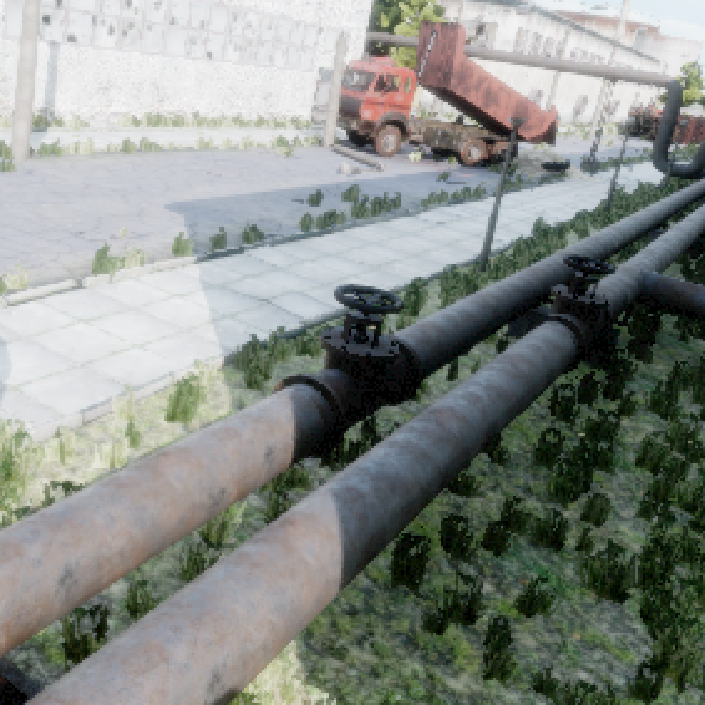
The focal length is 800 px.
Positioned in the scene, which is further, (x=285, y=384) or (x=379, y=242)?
(x=379, y=242)

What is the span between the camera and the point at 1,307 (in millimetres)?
10410

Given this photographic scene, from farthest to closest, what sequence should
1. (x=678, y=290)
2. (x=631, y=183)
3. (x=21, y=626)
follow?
(x=631, y=183), (x=678, y=290), (x=21, y=626)

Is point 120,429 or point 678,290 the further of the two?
point 678,290

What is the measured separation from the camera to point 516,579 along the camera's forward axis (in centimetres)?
741

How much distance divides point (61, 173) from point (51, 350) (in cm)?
1108

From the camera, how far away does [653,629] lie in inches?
276

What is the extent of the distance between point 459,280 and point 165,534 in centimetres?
1095

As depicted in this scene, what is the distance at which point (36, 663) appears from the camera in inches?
208

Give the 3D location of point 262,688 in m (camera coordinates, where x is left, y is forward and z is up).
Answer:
(0.59, 5.19, -2.02)

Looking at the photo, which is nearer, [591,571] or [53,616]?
[53,616]

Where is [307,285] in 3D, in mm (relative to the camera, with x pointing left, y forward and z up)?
(857, 14180, 1257)

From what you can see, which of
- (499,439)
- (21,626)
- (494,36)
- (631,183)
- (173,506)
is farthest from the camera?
(494,36)

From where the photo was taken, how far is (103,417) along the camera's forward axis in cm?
833

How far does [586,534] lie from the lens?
8057 millimetres

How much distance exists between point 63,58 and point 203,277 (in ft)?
57.1

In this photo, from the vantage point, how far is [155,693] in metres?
3.71

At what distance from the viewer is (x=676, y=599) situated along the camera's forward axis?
710 centimetres

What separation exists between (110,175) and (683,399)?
1425 cm

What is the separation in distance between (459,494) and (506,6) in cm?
6182

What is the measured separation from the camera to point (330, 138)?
3324cm

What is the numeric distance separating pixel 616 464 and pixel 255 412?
197 inches

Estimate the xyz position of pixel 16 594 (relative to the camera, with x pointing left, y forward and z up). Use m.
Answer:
(1.75, 4.12, -1.22)
